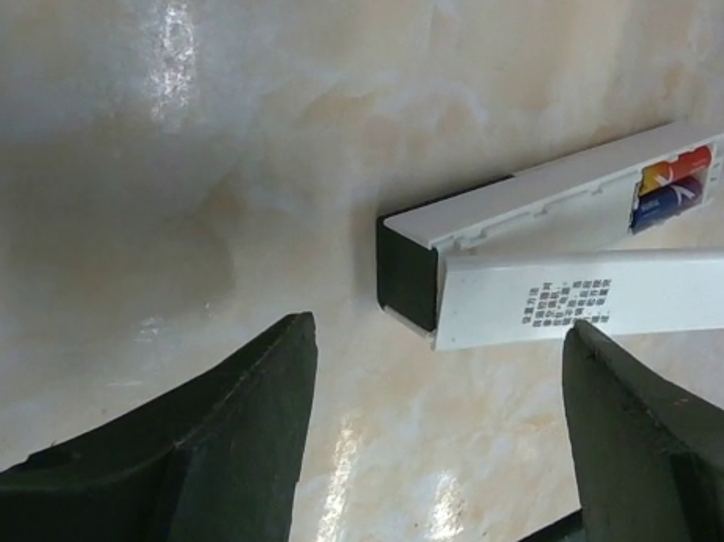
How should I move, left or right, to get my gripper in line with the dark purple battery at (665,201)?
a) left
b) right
b)
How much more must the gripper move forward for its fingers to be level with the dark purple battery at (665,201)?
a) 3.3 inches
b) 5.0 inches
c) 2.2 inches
a)
